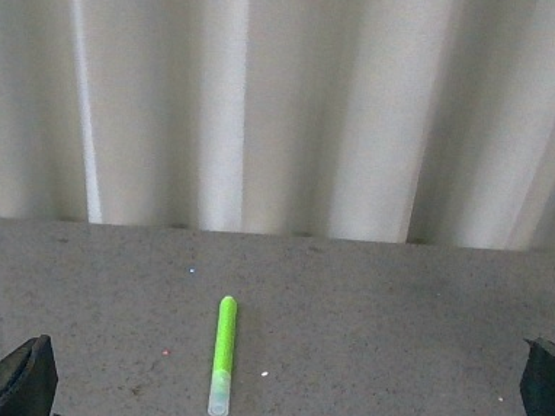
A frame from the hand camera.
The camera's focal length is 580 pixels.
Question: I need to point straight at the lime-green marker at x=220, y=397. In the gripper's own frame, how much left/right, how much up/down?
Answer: 0.7 inches left; 10.2 inches down

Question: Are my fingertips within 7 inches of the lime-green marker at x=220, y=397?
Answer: no

